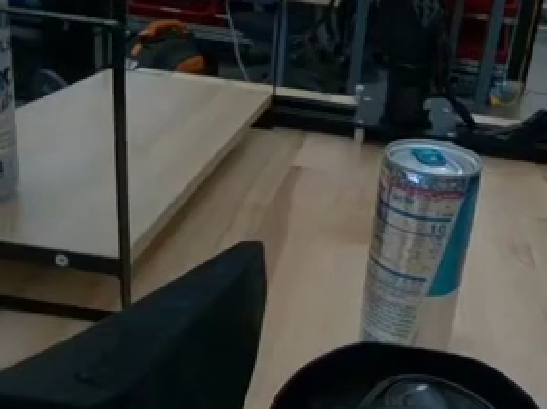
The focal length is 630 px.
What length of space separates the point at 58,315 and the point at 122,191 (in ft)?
0.315

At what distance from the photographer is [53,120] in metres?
0.590

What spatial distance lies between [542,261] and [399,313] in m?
0.223

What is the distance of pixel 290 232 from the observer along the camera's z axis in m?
0.519

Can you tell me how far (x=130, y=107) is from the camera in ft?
2.105

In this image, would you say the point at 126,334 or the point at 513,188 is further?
the point at 513,188

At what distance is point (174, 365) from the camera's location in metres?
0.073

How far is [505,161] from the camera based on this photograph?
0.713 m

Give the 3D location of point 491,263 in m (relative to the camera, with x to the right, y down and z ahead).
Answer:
(0.175, 0.048, 0.486)

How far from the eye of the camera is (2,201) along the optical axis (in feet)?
1.444

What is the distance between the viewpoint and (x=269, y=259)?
0.478 metres

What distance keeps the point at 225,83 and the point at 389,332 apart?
476 millimetres

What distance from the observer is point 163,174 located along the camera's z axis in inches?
19.77

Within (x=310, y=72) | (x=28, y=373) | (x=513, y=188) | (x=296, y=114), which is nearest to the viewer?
(x=28, y=373)

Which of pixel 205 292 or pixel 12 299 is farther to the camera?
pixel 12 299

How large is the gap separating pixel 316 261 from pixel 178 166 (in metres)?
0.134

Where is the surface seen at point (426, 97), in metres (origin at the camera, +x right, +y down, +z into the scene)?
(0.183, -0.129, 0.732)

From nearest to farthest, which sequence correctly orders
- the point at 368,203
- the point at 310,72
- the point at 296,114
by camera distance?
1. the point at 368,203
2. the point at 296,114
3. the point at 310,72

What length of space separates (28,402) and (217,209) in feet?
1.639

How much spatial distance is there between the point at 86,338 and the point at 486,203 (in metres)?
0.569

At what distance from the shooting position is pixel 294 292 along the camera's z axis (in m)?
0.438

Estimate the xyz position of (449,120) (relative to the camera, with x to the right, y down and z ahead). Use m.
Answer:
(0.216, -0.104, 0.746)

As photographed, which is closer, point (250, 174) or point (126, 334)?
point (126, 334)
